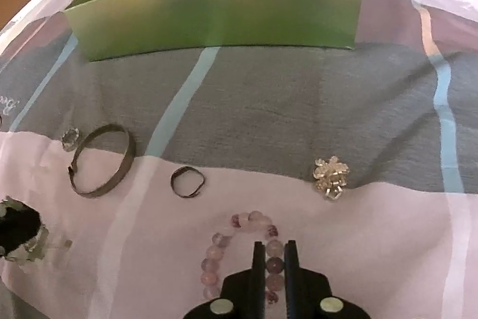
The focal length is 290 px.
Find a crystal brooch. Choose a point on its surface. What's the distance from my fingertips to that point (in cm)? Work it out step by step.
Where the fingertips would meet: at (278, 256), depth ≈ 12.9 cm
Crystal brooch: at (331, 174), depth ≈ 16.5 cm
Forward = object depth − fingertip depth = 16.5 − 12.9 = 3.6 cm
Right of the fingertips ≈ 3.1 cm
Down from the fingertips ≈ -3.8 cm
Total distance = √(forward² + right² + down²) = √(3.6² + 3.1² + (-3.8)²) = 6.1 cm
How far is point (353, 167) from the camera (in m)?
0.17
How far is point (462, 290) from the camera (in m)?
0.13
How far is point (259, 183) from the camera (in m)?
0.17
